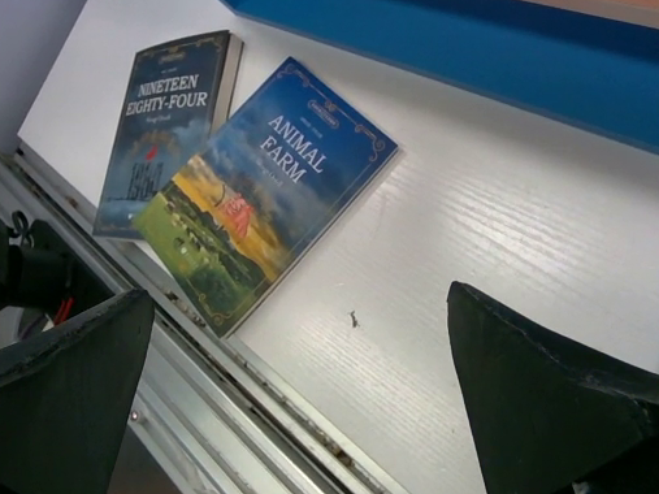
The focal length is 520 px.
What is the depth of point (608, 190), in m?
0.308
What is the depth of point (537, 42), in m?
0.341
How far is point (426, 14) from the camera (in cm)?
39.0
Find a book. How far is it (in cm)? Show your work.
Location: (237, 217)
Opposite edges: (176, 281), (346, 103)
Span in the image = sqrt((346 - 176)**2 + (281 - 103)**2) = 246 px
True span ~ 20.5 cm
Depth = focal length * true span / span in the image = 520 * 20.5 / 246 = 43.3 cm
